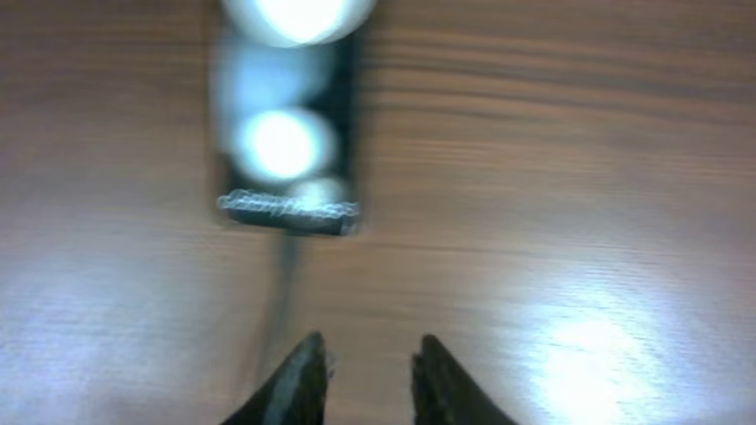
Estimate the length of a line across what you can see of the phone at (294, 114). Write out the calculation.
True span ≈ 7.4 cm
Edges: (209, 109), (355, 118)
Span in the image = √((355 - 209)² + (118 - 109)²) = 146 px
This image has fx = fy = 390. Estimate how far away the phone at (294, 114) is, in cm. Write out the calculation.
Distance from the camera = focal length × true span / span in the image = 390 × 7.4 / 146 = 19.8 cm
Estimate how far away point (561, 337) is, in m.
0.21
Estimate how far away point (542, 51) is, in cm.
18.0
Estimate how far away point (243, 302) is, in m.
0.21
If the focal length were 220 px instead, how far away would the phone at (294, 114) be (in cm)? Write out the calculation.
Distance from the camera = focal length × true span / span in the image = 220 × 7.4 / 146 = 11.2 cm
